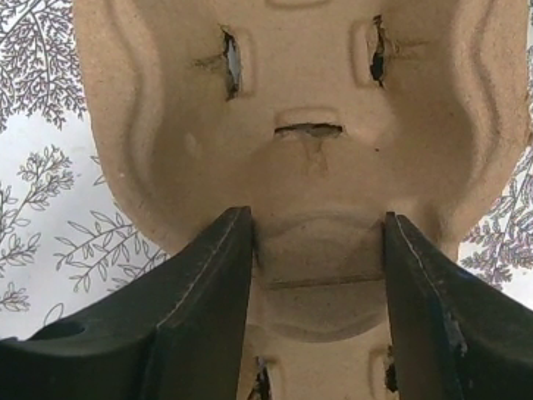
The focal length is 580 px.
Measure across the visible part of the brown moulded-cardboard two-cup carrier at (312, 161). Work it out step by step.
Actual span ≈ 10.0 cm
Opposite edges: (103, 166), (517, 158)
Span in the image = √((517 − 103)² + (166 − 158)²) = 414 px
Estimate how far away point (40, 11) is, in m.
0.194
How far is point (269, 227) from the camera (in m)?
0.146
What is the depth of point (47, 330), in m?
0.073
